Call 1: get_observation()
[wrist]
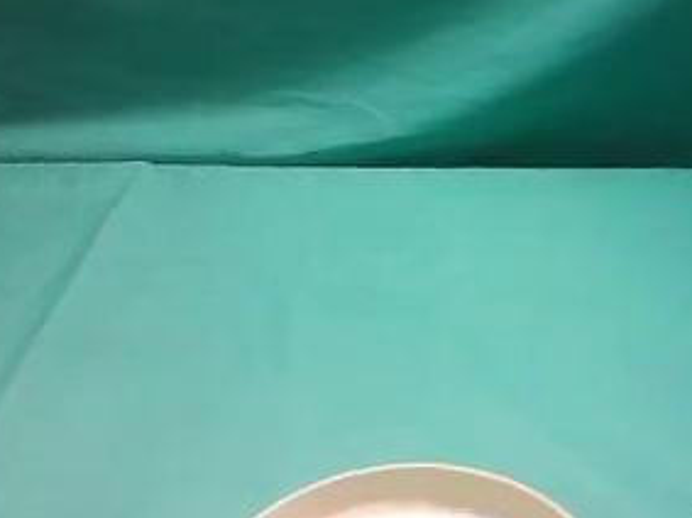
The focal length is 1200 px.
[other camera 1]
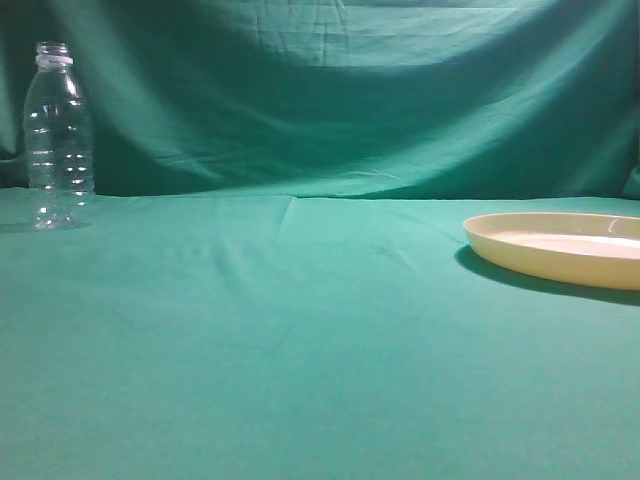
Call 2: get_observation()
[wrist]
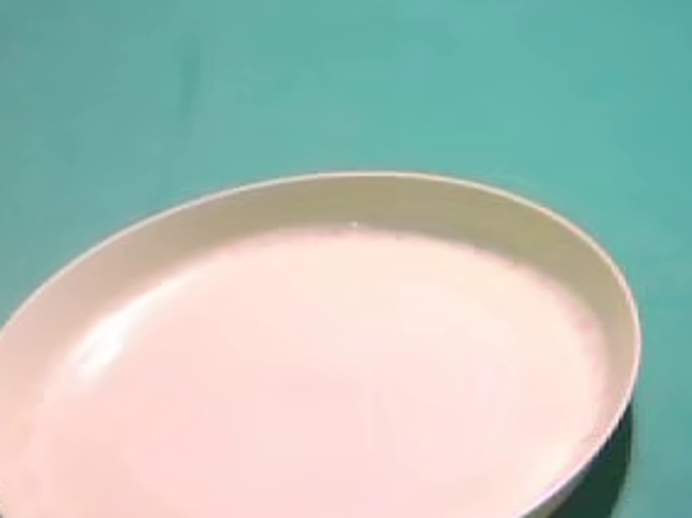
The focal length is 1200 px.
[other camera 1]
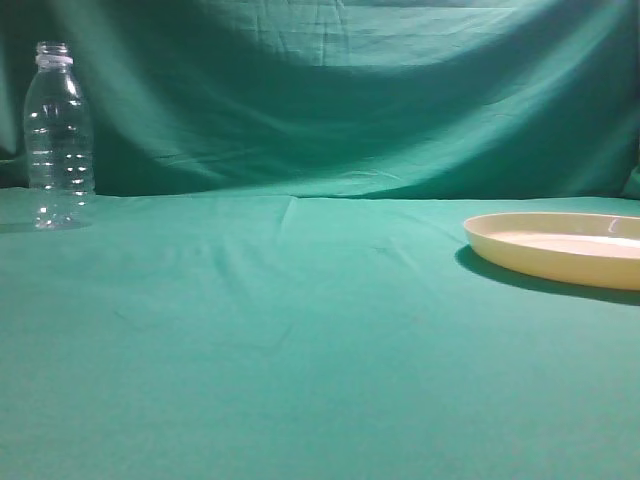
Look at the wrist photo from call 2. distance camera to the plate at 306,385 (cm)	35.8
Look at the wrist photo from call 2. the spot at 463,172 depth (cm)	45.4
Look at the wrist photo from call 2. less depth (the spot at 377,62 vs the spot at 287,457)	spot at 287,457
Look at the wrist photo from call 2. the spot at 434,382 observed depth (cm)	35.1
